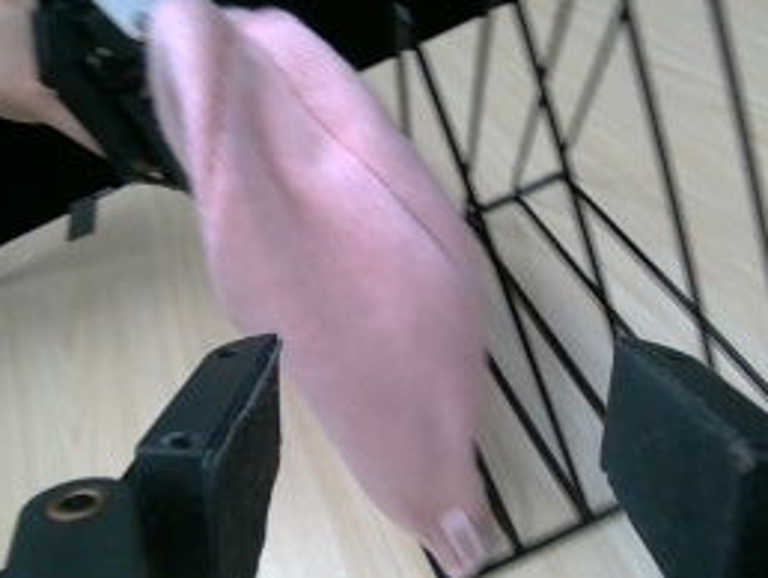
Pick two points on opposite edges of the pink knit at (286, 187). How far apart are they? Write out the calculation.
Real size ~ 14.6 cm
Opposite edges: (154, 16), (472, 426)
Size in the image = sqrt((472 - 154)**2 + (426 - 16)**2) = 519 px
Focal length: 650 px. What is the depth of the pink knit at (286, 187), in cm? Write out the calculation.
Distance from the camera = focal length * real size / size in the image = 650 * 14.6 / 519 = 18.3 cm
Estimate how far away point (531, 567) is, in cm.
25.8
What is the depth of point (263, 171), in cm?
16.0
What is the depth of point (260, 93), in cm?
16.6
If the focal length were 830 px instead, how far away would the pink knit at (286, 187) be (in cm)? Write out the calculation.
Distance from the camera = focal length * real size / size in the image = 830 * 14.6 / 519 = 23.3 cm
